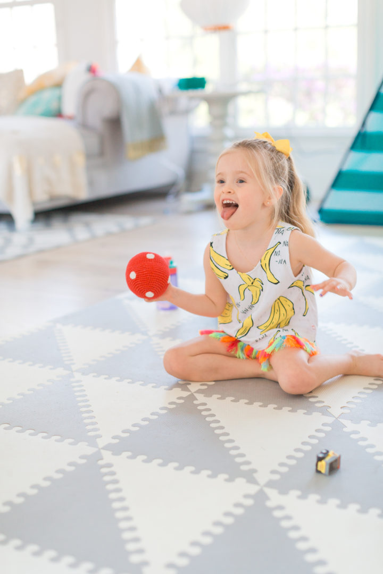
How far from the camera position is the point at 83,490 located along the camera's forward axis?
0.94 meters

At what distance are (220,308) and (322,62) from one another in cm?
305

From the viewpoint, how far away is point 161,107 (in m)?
4.07

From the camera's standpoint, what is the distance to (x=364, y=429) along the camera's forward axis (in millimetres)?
1104

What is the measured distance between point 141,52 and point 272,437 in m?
4.03

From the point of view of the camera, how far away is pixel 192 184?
4648 millimetres

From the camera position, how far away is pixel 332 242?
273 cm

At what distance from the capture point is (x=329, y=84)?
4.00 m

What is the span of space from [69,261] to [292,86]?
2.24 meters

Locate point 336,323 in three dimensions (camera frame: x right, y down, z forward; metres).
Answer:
(0.39, 0.10, 1.70)

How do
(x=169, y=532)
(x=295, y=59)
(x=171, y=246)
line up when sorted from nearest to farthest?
(x=169, y=532)
(x=171, y=246)
(x=295, y=59)

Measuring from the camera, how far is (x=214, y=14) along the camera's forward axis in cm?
361

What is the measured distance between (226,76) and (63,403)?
11.4 ft

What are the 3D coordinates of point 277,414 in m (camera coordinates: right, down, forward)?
(0.16, 0.23, 1.17)

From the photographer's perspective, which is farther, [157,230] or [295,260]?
[157,230]

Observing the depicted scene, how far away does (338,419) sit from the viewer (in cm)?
115

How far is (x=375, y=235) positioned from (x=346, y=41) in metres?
1.64

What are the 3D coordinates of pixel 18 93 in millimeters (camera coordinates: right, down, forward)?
(-1112, -1250, 4109)

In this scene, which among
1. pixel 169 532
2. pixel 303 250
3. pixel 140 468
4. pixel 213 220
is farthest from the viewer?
pixel 213 220

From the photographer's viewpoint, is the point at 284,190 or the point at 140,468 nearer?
the point at 140,468

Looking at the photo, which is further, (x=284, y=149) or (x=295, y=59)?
(x=295, y=59)

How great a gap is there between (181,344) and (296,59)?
3175 millimetres

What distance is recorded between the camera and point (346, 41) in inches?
153
